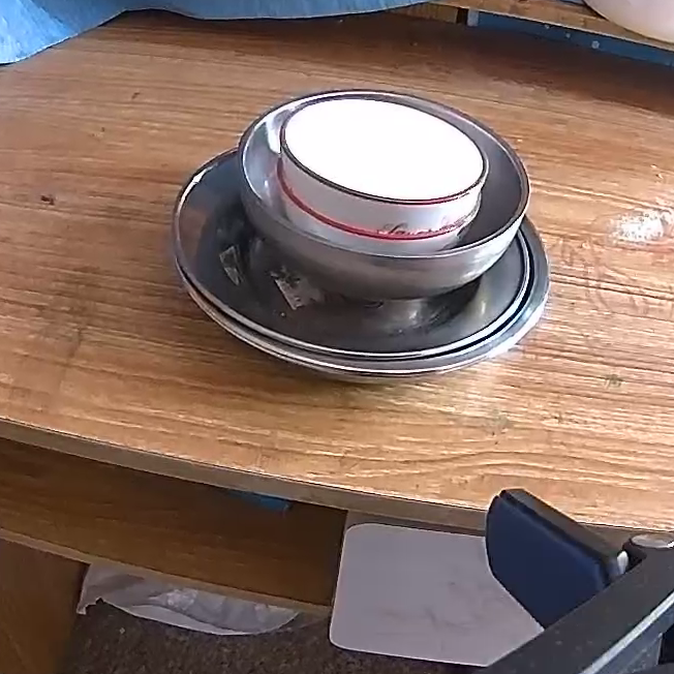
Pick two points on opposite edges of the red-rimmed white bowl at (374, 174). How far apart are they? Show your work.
Actual span ≈ 8.5 cm
Edge pixels: (278, 171), (485, 178)
Apparent span = sqrt((485 - 278)^2 + (178 - 171)^2) = 207 px
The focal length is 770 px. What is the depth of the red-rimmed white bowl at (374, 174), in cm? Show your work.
Distance = focal length * actual span / apparent span = 770 * 8.5 / 207 = 31.6 cm
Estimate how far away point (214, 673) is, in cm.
91.4
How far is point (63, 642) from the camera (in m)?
0.933
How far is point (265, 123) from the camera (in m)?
0.345
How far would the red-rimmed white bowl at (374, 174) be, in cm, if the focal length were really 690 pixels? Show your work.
Distance = focal length * actual span / apparent span = 690 * 8.5 / 207 = 28.3 cm
